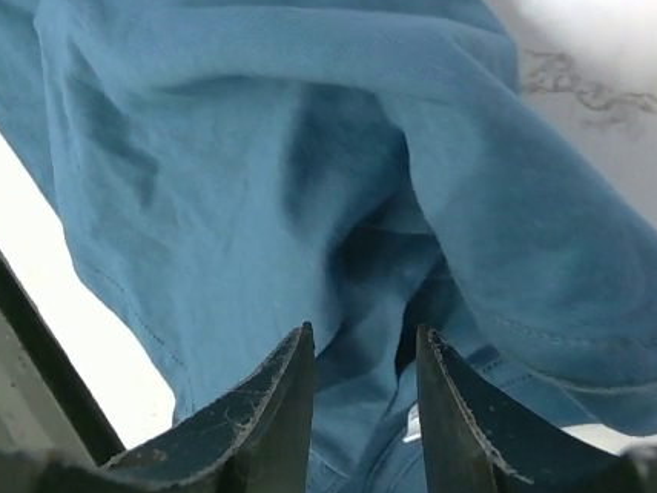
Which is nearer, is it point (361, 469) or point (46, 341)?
point (361, 469)

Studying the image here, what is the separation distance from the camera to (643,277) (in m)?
0.126

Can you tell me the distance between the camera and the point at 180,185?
0.750 ft

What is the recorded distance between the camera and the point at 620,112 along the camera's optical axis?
0.477 feet

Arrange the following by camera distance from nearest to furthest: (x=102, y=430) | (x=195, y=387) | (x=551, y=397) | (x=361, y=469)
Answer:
(x=551, y=397) < (x=361, y=469) < (x=195, y=387) < (x=102, y=430)

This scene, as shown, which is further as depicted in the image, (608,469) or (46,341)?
(46,341)

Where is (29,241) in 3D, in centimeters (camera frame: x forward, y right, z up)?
(34.2, -16.4, 0.2)

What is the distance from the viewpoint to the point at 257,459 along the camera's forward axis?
8.0 cm

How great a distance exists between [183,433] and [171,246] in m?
0.162

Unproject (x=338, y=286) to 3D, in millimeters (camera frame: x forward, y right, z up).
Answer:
(192, 3, -13)

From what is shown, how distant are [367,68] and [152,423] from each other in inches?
9.33

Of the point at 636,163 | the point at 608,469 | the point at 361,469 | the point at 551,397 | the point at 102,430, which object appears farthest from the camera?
the point at 102,430

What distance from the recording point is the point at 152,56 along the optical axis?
18.8cm

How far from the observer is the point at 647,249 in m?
0.127

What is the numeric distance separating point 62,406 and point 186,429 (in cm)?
32.0

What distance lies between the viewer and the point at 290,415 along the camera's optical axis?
0.110 m

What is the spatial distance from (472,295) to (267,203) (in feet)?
0.270

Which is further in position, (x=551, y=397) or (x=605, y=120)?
(x=551, y=397)

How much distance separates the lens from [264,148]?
19.4 cm

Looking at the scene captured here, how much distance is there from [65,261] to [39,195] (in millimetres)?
36

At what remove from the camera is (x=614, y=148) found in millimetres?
148

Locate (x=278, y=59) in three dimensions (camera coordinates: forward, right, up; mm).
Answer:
(158, -13, 48)

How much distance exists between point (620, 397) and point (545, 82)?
0.269 feet
